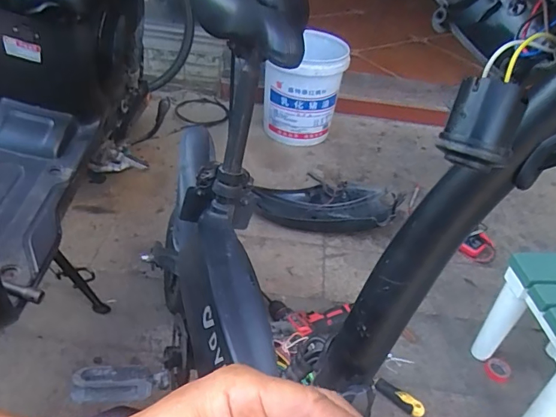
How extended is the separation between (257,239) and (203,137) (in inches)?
15.96

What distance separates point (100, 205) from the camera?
1.284m

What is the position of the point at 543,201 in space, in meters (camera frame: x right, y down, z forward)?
(0.890, -0.025, 1.510)

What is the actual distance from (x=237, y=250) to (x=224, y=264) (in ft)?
0.119

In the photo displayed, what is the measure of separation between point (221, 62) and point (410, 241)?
66.24 inches

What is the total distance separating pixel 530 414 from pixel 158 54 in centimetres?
166.6

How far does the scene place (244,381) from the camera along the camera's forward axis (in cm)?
20.6

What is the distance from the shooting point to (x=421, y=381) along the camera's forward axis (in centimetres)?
95.8

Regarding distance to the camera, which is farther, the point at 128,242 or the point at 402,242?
the point at 128,242

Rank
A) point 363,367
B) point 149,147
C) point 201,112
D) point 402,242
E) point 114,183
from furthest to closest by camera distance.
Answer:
point 201,112, point 149,147, point 114,183, point 363,367, point 402,242

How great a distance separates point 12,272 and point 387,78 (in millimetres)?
1578

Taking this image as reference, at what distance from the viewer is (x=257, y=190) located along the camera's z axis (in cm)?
137.7

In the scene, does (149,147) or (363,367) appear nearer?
(363,367)

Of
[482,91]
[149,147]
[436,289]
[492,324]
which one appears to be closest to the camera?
[482,91]

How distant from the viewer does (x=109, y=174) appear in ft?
4.548

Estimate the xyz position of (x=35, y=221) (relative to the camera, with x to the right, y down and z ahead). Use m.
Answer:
(-0.467, 0.025, 0.865)

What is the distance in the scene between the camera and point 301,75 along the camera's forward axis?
1469mm

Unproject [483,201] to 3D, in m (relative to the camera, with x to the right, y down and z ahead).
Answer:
(0.117, -0.004, 0.257)

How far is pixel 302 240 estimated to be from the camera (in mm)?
1249

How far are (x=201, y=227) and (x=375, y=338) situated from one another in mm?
418

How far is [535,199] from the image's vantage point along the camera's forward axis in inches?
59.51

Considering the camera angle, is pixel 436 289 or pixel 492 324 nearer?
pixel 492 324

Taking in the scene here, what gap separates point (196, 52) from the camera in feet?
5.822
